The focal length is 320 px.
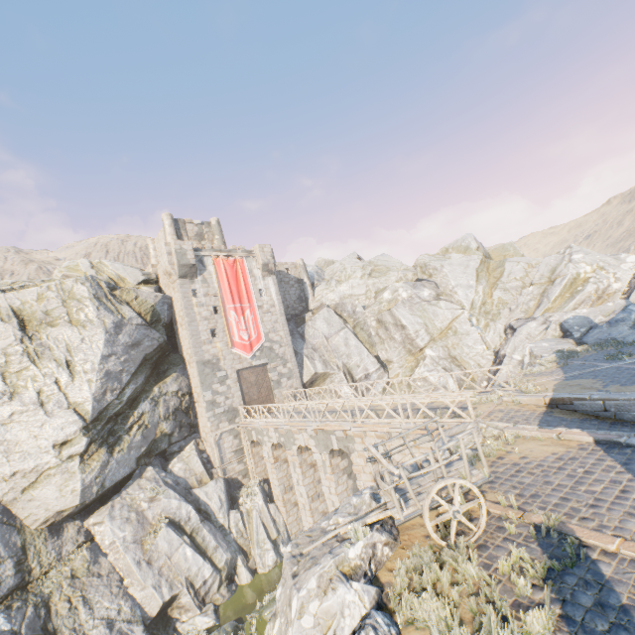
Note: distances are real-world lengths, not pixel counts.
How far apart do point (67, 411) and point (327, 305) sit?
23.6 metres

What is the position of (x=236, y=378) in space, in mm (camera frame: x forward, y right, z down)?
(25422, -6475, 4886)

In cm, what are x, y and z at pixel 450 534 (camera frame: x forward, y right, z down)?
(583, 245, 398)

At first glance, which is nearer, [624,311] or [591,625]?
[591,625]

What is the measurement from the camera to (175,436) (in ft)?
74.3

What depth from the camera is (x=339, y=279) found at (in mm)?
37656

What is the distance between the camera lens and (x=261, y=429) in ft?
73.1

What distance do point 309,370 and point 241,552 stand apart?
14.7 metres

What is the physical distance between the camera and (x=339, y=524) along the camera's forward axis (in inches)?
277

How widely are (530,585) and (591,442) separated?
5617mm

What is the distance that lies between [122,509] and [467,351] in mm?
28347

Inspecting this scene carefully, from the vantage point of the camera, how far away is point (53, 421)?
17594 millimetres

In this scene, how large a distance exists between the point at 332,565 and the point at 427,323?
1122 inches

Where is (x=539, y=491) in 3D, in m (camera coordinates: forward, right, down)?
(6.83, 4.77, 3.74)

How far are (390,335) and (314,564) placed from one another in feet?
93.0

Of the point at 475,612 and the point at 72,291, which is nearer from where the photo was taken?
the point at 475,612

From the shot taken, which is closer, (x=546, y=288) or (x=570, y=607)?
(x=570, y=607)

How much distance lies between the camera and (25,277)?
6247 centimetres

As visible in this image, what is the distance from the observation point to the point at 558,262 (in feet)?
92.2

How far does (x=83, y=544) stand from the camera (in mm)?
17000

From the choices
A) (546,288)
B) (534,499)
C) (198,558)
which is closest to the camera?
(534,499)

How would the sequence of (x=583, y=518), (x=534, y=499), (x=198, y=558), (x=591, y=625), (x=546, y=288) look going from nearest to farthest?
(x=591, y=625) < (x=583, y=518) < (x=534, y=499) < (x=198, y=558) < (x=546, y=288)

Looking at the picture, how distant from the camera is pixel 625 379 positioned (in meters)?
12.6
